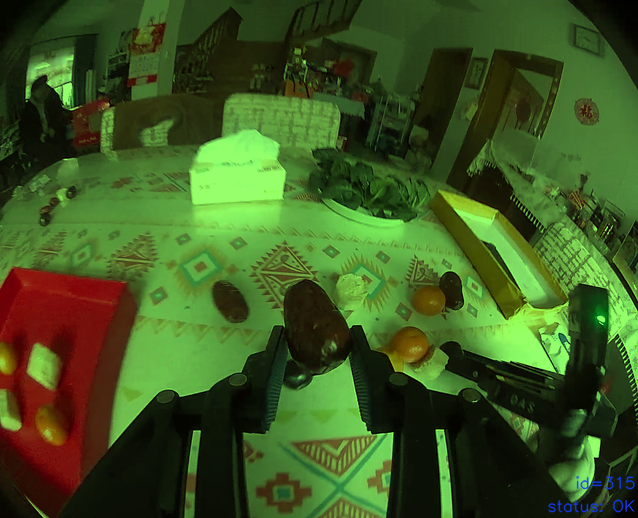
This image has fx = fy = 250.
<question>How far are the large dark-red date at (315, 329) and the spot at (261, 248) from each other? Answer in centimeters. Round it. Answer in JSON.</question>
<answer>{"result_cm": 20}</answer>
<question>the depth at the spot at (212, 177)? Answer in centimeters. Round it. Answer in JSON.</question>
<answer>{"result_cm": 30}</answer>
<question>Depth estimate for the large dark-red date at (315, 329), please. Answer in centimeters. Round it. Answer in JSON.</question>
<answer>{"result_cm": 10}</answer>
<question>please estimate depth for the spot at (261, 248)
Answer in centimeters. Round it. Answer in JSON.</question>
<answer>{"result_cm": 29}</answer>
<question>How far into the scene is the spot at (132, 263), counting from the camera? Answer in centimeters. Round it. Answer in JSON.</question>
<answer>{"result_cm": 22}</answer>
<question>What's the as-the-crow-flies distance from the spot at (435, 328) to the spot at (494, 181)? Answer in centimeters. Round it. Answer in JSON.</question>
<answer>{"result_cm": 166}</answer>
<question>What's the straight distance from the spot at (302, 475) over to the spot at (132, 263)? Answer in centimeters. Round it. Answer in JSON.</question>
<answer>{"result_cm": 27}</answer>
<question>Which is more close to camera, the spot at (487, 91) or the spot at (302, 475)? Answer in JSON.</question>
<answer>{"result": "spot at (302, 475)"}</answer>
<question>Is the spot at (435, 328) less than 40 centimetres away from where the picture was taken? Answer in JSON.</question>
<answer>{"result": true}</answer>
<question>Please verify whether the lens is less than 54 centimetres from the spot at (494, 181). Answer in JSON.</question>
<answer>{"result": false}</answer>
